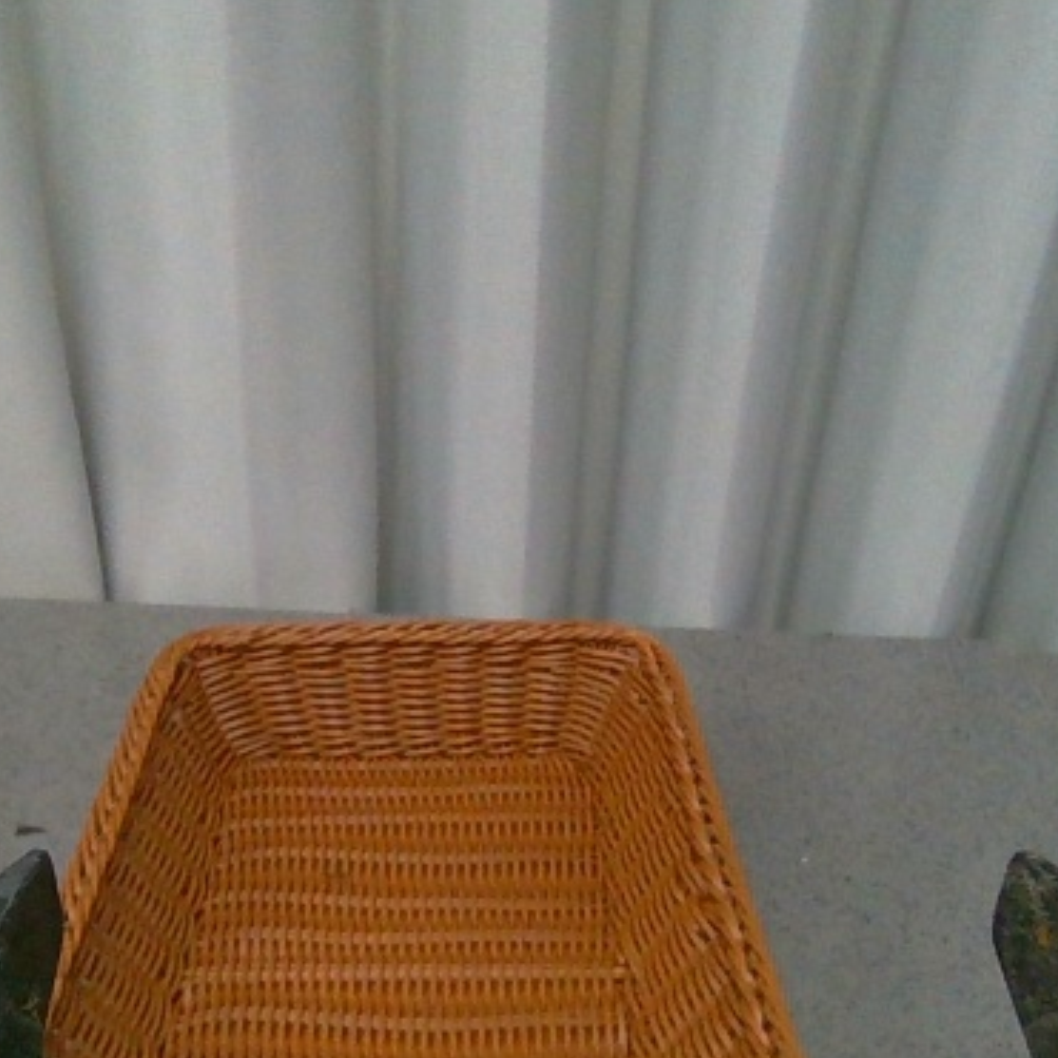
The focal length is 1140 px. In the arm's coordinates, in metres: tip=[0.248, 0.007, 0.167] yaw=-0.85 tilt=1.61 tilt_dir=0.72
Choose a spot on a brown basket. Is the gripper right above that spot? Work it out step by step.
Brown basket: at (420, 1005)
Where the gripper would land: below the image
Gap right in the image: about -0.011 m
Gap up in the image: about 0.231 m
Image right, in the arm's axes = (cos(yaw), sin(yaw)) = (cos(-0.85), sin(-0.85)) = (0.660, -0.751)
Image up, in the arm's axes = (-sin(yaw), cos(yaw)) = (0.751, 0.660)
Move = gap right * image right + gap up * image up = -0.011 * (0.660, -0.751) + 0.231 * (0.751, 0.660) = (0.166, 0.161) m
Goal = tip + move = (0.248, 0.007) + (0.166, 0.161) = (0.414, 0.168) m
Length of the move = sqrt(0.166^2 + 0.161^2) = 0.231 m
Lined up (within 0.02 m)? 0.231 >= 0.02, so no
